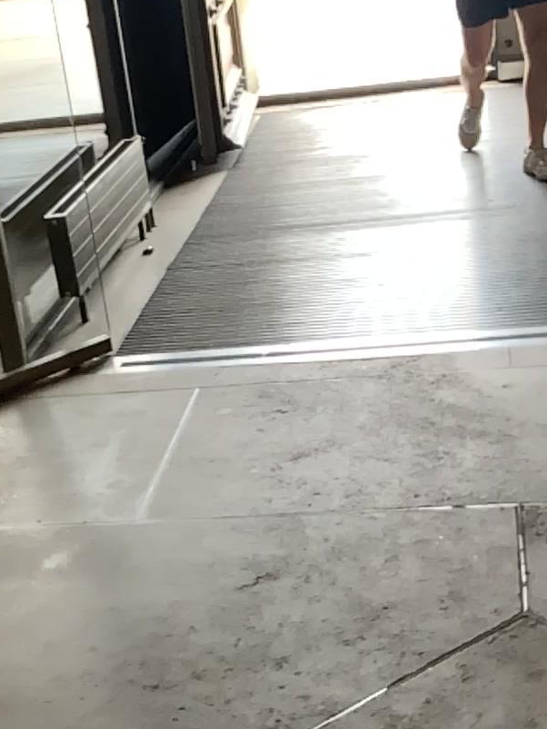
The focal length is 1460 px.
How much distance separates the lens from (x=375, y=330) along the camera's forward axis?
14.7 feet

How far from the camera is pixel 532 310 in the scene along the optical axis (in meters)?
4.50

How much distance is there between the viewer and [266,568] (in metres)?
3.15

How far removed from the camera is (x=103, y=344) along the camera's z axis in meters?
4.65

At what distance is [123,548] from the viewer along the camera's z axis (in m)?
3.32

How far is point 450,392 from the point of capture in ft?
13.0
